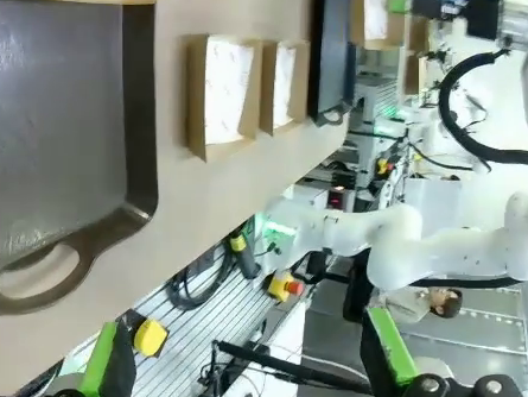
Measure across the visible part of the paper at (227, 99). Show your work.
Real size ≈ 13.5 cm
Opposite edges: (226, 142), (230, 41)
Size in pixels = √((230 - 226)² + (142 - 41)²) = 101 px
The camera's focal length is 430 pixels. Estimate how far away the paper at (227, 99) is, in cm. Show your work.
Distance from the camera = focal length · real size / size in pixels = 430 · 13.5 / 101 = 57.5 cm
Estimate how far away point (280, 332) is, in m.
1.269
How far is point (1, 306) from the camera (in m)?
0.270
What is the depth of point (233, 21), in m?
0.546
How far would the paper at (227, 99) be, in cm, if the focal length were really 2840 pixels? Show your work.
Distance from the camera = focal length · real size / size in pixels = 2840 · 13.5 / 101 = 379.6 cm
